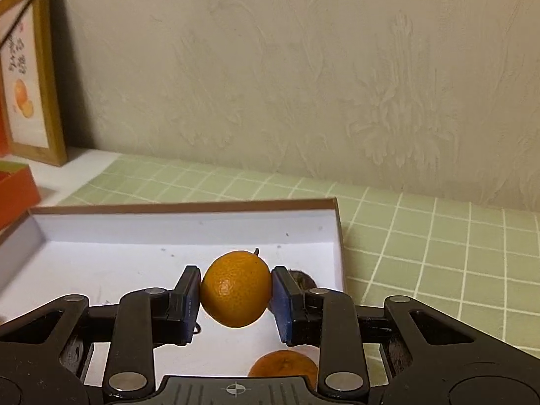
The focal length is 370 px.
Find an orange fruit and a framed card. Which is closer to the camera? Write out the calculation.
Orange fruit: at (237, 282), depth ≈ 12.8 cm
Framed card: at (26, 77), depth ≈ 57.7 cm
Depths: 12.8 < 57.7
Closer: orange fruit
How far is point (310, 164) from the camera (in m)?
0.438
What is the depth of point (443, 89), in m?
0.316
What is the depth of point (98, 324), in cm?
8.5
